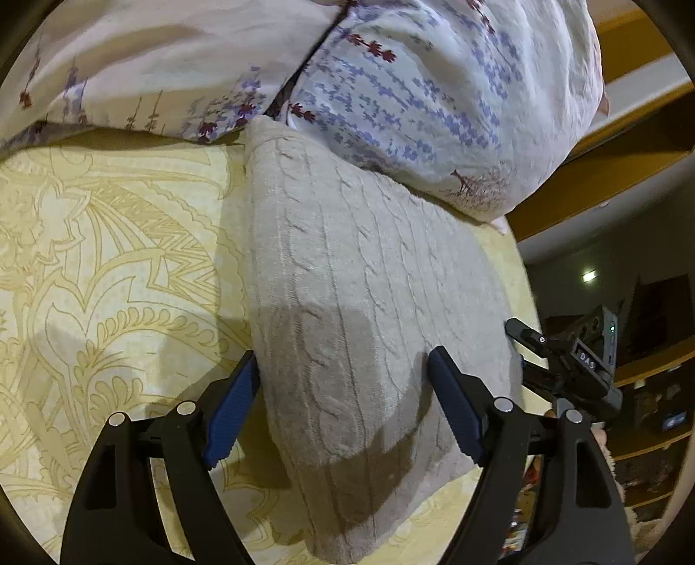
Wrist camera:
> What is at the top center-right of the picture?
a floral pillow
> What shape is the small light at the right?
small round spot
> I'd like the distance from the camera to the pillow at (435, 109). Report lengths in cm. Round it.
15 centimetres
> Next: the spot at pixel (509, 404) or the spot at pixel (363, 410), which is closer to the camera?
the spot at pixel (509, 404)
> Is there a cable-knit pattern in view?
yes
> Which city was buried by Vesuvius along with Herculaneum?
Pompeii
